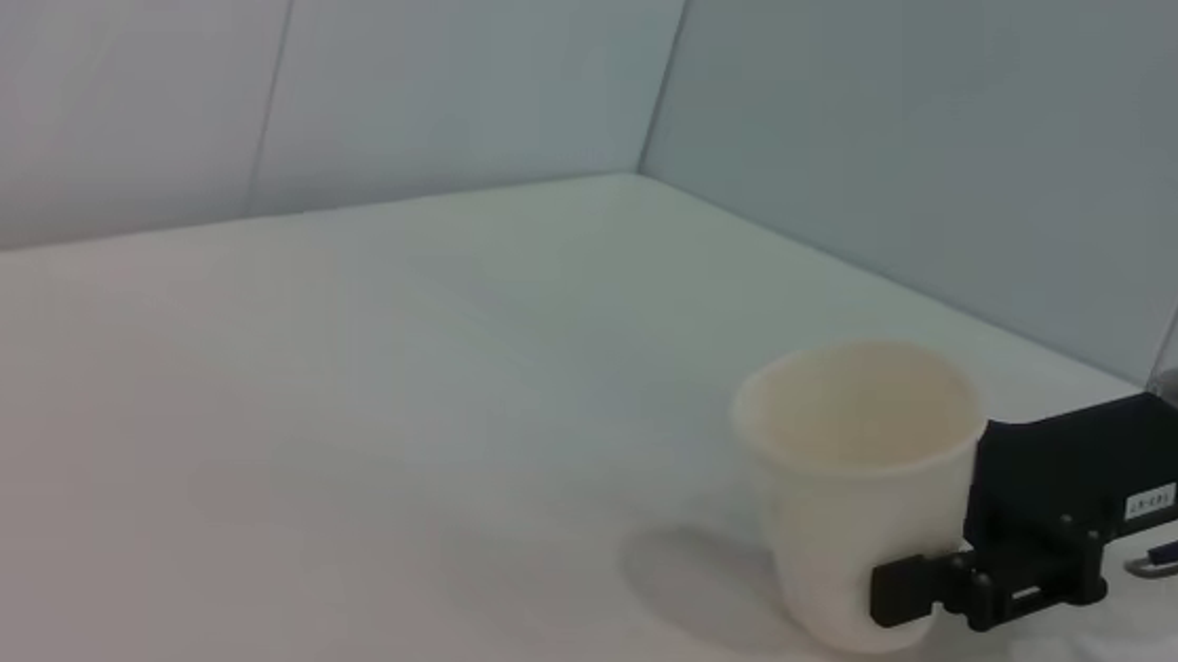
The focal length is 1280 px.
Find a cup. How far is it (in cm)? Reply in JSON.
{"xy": [854, 471], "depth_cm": 37.7}
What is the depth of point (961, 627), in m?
0.46
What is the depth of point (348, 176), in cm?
69.8
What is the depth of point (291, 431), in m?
0.43
